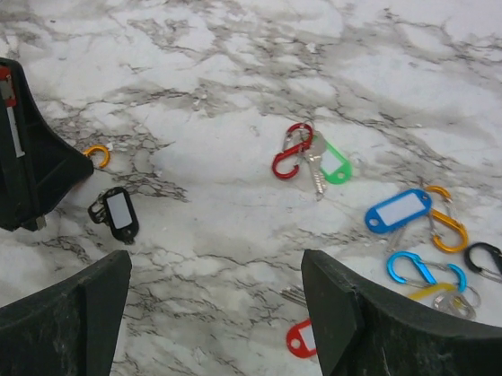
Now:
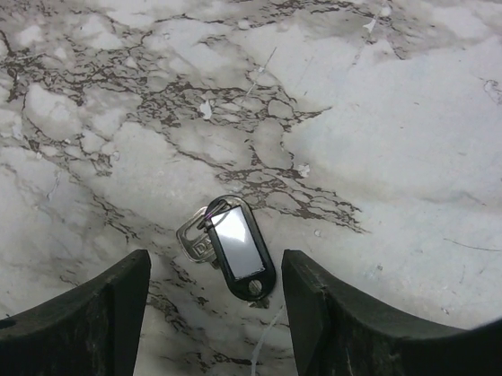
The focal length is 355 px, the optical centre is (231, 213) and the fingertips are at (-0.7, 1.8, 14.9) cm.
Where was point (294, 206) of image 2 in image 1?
[152, 191]
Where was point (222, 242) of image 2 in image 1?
[110, 210]
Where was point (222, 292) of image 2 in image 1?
[110, 238]
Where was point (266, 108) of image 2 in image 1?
[141, 143]
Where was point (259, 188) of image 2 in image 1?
[134, 183]
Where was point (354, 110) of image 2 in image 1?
[186, 142]
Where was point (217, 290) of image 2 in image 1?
[107, 237]
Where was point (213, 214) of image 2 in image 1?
[107, 197]
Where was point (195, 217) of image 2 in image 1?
[98, 199]
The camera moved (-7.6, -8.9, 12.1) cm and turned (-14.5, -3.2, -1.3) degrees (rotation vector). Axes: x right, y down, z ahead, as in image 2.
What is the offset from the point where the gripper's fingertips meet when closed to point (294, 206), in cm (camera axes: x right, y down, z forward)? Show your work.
Same point in image 1: (152, 191)
Lens distortion: small
With the camera's turn undone = (152, 191) rotated by (14.5, 3.2, 1.3) degrees = (171, 96)
Disparity in x = 171 - 294 = -123 px
Pixels from centre = 171 - 231 = -60 px
Depth = (focal length * move right - pixels from centre * move ahead) / disparity = (355 * (-7.6) - (-60) * 12.1) / (-123) = (-2698 - (-726)) / (-123) = -1972 / (-123) = 16.0 cm
Right of the camera = (x - centre x) * depth / focal length = (294 - 231) * 16.0 / 355 = 2.8 cm
Down from the camera = (y - centre y) * depth / focal length = (206 - 213) * 16.0 / 355 = -0.3 cm
Offset = (right, down, depth) - fingertips = (2.8, -0.3, 16.0) - (-0.7, 1.8, 14.9) = (3.5, -2.1, 1.1) cm
Between the fingers? no
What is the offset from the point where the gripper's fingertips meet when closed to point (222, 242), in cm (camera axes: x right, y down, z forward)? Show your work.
Same point in image 1: (110, 210)
Lens distortion: small
With the camera's turn undone = (110, 210) rotated by (14.5, 3.2, 1.3) degrees = (129, 116)
Disparity in y = 116 - 242 = -126 px
Pixels from centre = 116 - 213 = -97 px
Depth = (focal length * move down - pixels from centre * move ahead) / disparity = (355 * (-8.9) - (-97) * 12.1) / (-126) = (-3159.5 - (-1173.7)) / (-126) = -1985.8 / (-126) = 15.8 cm
Right of the camera = (x - centre x) * depth / focal length = (222 - 231) * 15.8 / 355 = -0.4 cm
Down from the camera = (y - centre y) * depth / focal length = (242 - 213) * 15.8 / 355 = 1.3 cm
Offset = (right, down, depth) - fingertips = (-0.4, 1.3, 15.8) - (-0.7, 1.8, 14.9) = (0.3, -0.5, 0.9) cm
Between the fingers? maybe
